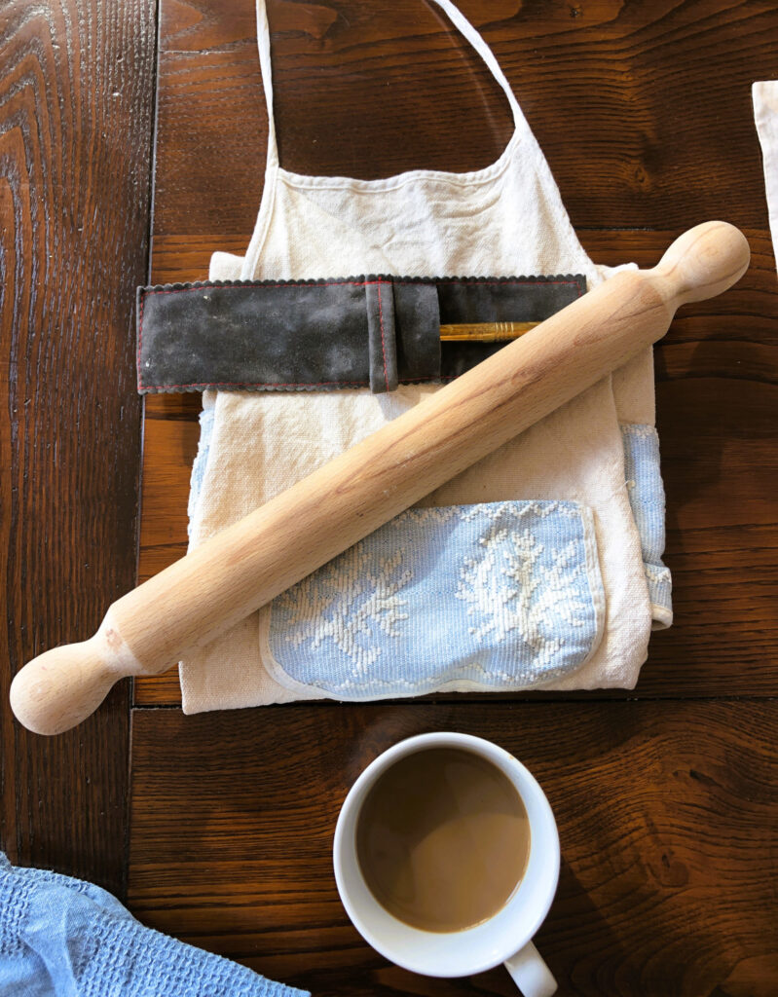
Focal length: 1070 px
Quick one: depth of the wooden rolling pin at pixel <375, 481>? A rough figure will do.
44 cm
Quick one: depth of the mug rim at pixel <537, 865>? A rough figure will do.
44 cm
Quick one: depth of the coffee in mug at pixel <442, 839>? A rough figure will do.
46 cm
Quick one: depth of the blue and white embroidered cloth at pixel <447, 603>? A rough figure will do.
46 cm
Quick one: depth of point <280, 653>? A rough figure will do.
46 cm
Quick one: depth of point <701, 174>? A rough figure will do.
52 cm
